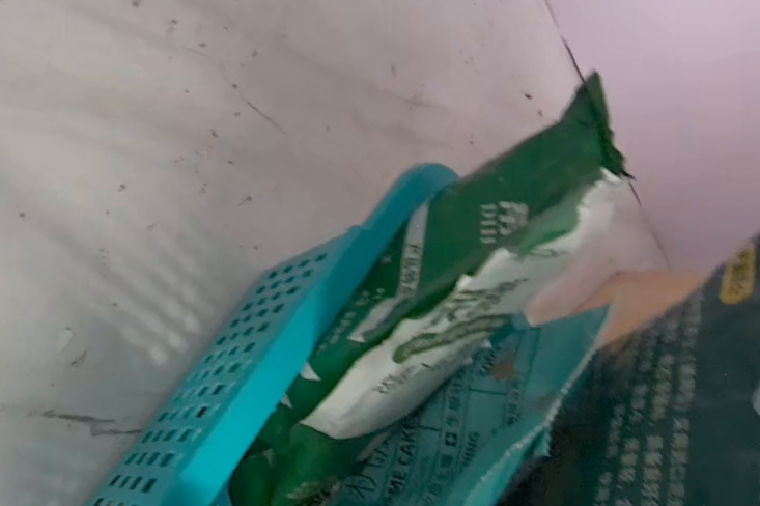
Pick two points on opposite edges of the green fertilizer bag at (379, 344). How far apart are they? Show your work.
True size: about 20.7 cm
Edges: (230, 484), (609, 130)
Apparent size = sqrt((609 - 230)^2 + (484 - 130)^2) = 519 px
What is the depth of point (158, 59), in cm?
31.6
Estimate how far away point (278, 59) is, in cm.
36.5
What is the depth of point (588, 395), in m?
0.262
